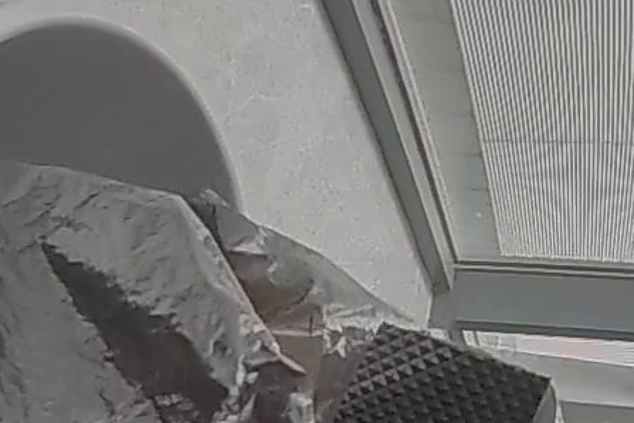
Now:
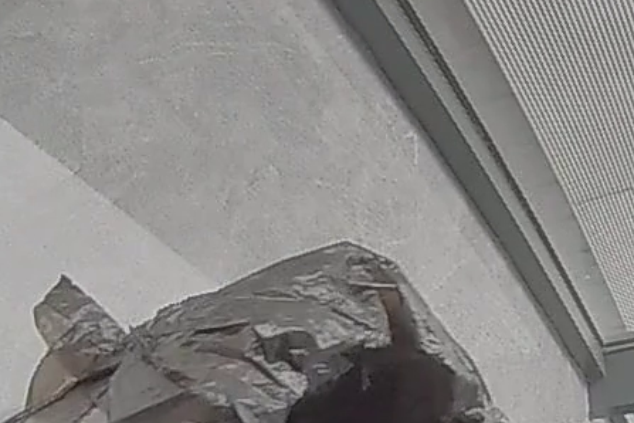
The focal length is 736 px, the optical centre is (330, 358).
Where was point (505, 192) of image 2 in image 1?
[391, 86]
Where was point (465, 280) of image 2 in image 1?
[330, 155]
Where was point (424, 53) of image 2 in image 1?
out of view
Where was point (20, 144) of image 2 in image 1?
out of view
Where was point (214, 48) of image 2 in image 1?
out of view
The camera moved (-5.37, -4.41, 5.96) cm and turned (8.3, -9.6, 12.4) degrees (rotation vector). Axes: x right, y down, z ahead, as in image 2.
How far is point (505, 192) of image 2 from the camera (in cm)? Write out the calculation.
In image 1: (391, 86)
Lens distortion: too large to triangulate
Depth by eye ≈ 103.3 cm
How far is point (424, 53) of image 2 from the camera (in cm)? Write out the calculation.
In image 1: out of view, so can't triangulate
Depth by eye ≈ 84.1 cm
